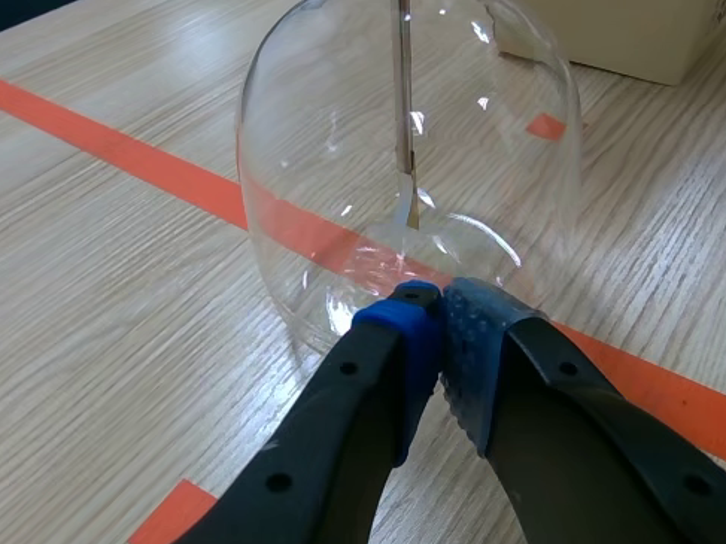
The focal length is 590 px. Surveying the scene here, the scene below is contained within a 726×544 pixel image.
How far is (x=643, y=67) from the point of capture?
0.276 meters

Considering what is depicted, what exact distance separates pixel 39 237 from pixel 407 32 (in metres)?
0.193

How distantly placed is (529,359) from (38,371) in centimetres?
16.8

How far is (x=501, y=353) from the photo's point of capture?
10.0cm

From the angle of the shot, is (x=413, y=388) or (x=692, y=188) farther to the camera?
(x=692, y=188)

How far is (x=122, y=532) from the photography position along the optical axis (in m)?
0.151

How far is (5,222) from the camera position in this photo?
25.7cm

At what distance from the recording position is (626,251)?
199 millimetres

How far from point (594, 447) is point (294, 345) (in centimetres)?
12.4

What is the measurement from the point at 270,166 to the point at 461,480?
0.093 metres

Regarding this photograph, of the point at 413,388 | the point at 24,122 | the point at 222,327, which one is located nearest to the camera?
the point at 413,388

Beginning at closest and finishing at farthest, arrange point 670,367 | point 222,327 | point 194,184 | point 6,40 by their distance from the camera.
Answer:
1. point 670,367
2. point 222,327
3. point 194,184
4. point 6,40

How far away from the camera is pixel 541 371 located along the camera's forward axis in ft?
0.289

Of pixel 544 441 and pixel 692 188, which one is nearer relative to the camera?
pixel 544 441

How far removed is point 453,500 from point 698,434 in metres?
0.067

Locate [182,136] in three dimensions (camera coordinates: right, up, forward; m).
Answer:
(-0.087, 0.066, 0.291)

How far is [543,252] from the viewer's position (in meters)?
0.203

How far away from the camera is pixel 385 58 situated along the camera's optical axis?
0.124 metres

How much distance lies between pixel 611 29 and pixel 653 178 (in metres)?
0.094

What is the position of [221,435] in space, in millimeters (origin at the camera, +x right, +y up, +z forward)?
(-40, -47, 168)

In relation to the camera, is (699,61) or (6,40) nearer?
(699,61)

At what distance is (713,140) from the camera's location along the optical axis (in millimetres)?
238

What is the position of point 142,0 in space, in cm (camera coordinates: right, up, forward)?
(-16.2, 19.9, 44.0)
